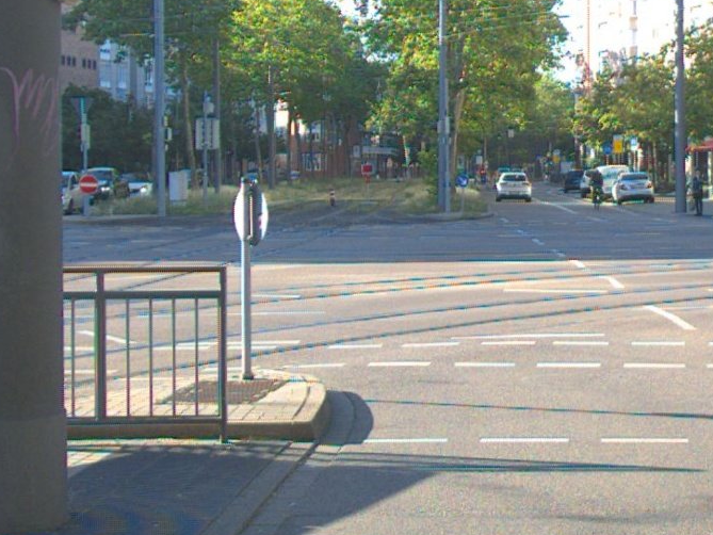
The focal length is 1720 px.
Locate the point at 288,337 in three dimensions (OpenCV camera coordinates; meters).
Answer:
(-0.65, 0.65, 17.19)

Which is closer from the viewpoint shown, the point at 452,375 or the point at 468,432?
the point at 468,432

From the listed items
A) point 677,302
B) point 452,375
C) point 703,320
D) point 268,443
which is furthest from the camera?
point 677,302

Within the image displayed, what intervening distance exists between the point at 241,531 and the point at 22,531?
913 millimetres

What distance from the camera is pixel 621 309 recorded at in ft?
65.0

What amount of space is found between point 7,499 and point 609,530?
257 cm

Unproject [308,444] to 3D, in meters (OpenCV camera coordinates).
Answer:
(-0.26, 0.97, 10.09)

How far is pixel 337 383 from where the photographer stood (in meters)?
13.1

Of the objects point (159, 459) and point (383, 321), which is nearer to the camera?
point (159, 459)

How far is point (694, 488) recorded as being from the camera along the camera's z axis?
27.9 ft

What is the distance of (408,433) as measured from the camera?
417 inches

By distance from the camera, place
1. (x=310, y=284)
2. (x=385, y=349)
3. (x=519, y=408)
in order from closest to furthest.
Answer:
(x=519, y=408) < (x=385, y=349) < (x=310, y=284)

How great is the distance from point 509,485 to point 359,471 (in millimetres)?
887

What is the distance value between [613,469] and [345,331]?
8700 mm

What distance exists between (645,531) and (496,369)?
624 cm

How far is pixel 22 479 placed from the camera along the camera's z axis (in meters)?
7.65

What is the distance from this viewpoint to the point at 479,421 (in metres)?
11.0

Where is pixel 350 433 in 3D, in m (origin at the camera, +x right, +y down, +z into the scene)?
(-0.03, 0.96, 10.67)

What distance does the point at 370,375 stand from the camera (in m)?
13.5

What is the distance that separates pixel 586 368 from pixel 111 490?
5925mm

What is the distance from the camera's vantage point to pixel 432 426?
1080 centimetres

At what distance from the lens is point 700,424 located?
10.6 meters

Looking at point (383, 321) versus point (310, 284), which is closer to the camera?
point (383, 321)
